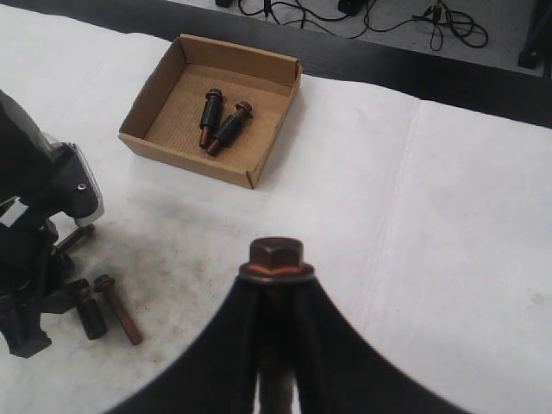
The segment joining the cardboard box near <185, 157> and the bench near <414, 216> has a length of 0.24 meters.
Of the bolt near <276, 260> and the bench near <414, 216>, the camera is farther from the bench.
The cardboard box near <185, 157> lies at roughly 0.44 meters from the camera.
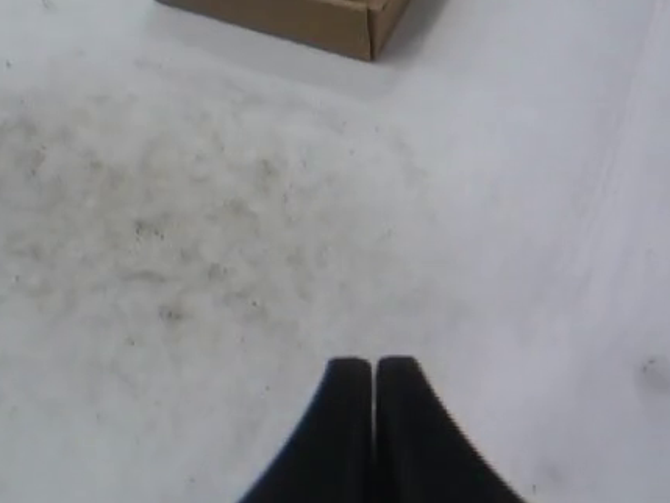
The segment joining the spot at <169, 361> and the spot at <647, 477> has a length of 0.20 meters.
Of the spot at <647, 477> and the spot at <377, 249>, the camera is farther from the spot at <377, 249>.
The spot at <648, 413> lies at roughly 0.32 meters from the camera.
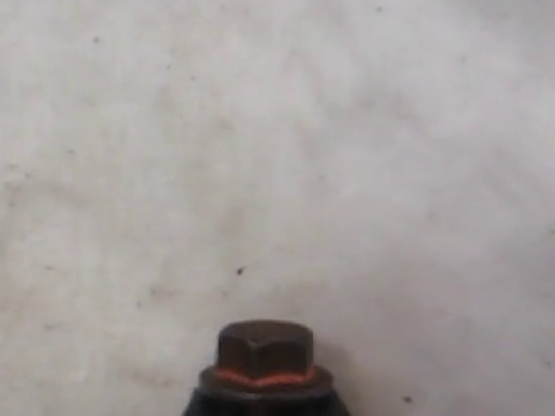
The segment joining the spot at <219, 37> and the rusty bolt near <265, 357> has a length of 0.06 meters.
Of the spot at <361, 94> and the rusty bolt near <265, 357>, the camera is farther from the spot at <361, 94>.
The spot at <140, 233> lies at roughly 0.13 meters from the camera.
